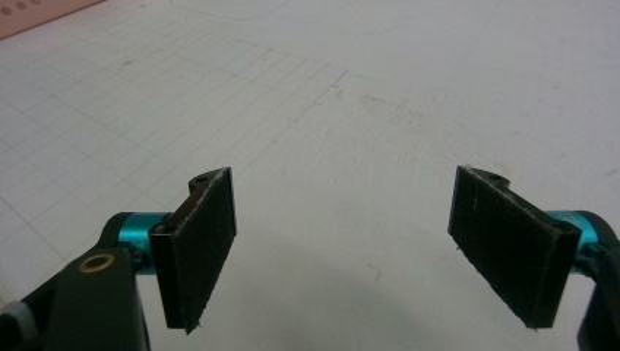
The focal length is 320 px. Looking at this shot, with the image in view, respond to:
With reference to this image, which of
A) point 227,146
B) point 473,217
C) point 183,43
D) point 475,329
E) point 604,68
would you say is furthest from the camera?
point 183,43

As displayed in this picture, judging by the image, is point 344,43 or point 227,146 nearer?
point 227,146

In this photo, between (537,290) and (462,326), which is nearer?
(537,290)

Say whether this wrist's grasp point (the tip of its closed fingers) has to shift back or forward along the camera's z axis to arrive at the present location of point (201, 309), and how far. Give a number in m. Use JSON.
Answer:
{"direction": "back", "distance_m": 0.037}

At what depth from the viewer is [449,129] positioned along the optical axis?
0.200 m

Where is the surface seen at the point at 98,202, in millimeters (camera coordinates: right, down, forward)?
(-120, 15, 180)

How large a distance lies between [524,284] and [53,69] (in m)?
0.380

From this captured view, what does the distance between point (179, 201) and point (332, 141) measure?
9.7 centimetres

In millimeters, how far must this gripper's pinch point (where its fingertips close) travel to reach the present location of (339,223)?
51

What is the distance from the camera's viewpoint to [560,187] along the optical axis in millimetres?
165

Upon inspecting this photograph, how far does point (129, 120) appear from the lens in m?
0.230

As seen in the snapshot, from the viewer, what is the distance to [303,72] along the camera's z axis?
0.837 ft

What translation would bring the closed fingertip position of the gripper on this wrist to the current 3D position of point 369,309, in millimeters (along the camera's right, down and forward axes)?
(16, 47, 19)

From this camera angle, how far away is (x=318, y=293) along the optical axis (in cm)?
13.8

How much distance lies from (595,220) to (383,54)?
221 millimetres

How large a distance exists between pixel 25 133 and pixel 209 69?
141mm

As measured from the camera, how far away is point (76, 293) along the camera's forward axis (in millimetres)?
54

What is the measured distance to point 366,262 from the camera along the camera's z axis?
0.145m

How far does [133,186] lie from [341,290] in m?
0.134

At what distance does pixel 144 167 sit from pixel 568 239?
0.204 meters

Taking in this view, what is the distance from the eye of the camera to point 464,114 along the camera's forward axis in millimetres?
208

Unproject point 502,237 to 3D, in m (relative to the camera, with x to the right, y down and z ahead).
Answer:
(0.048, 0.015, 0.078)

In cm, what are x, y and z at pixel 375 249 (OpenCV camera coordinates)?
(3.1, 3.4, 14.9)

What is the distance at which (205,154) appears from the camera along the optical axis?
0.200 m

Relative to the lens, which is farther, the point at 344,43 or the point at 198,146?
the point at 344,43

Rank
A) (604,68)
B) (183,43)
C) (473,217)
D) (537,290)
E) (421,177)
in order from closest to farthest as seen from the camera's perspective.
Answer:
(537,290) → (473,217) → (421,177) → (604,68) → (183,43)

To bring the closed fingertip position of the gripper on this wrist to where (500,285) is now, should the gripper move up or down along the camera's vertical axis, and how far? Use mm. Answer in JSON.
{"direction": "down", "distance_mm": 19}
